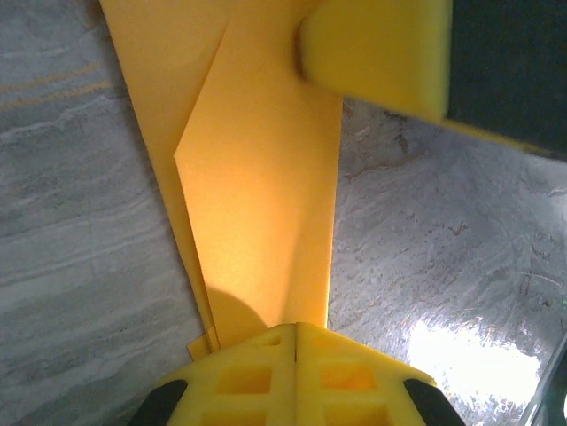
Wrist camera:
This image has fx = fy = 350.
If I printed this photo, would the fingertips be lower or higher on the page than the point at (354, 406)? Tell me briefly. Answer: The fingertips are higher in the photo.
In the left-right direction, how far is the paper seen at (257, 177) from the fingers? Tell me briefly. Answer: Maybe 0.3 inches left.
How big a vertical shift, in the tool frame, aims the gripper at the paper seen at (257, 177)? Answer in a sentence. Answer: Offset is 1.7 inches up.
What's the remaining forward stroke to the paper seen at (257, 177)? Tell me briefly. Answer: 0.4 inches forward.
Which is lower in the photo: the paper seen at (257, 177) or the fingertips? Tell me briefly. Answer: The fingertips are lower in the photo.
